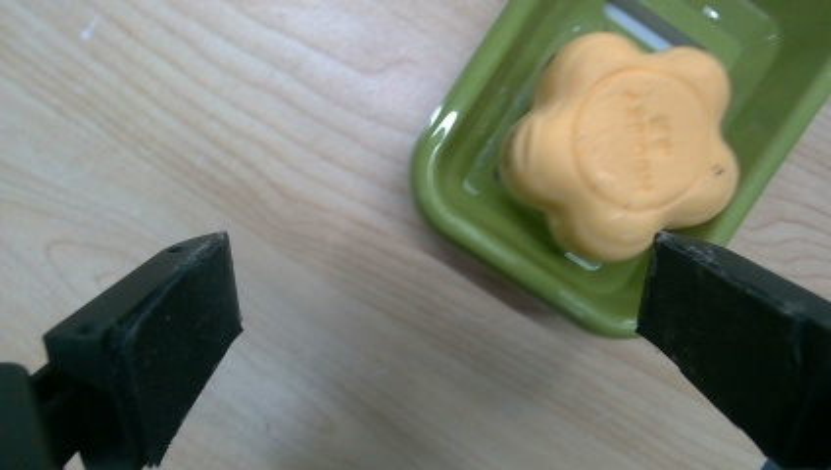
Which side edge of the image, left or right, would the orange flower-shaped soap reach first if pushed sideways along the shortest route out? Right.
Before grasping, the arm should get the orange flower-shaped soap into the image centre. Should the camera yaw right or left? Right.
